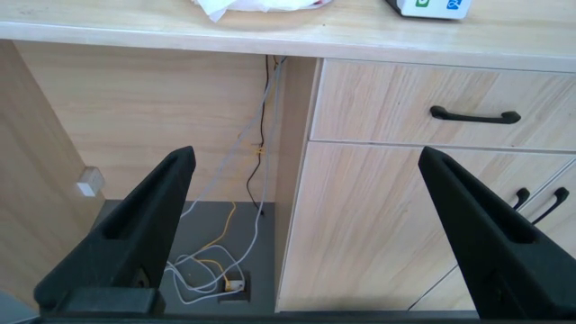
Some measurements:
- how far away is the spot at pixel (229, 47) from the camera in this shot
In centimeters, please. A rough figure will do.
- 34 centimeters
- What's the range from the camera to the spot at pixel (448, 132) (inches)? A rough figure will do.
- 18 inches
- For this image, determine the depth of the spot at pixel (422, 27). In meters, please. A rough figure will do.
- 0.41 meters
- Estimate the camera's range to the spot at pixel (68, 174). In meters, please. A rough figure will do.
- 1.06 meters
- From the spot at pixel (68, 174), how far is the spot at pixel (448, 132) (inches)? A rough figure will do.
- 46 inches
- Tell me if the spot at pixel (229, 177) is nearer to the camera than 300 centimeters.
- yes
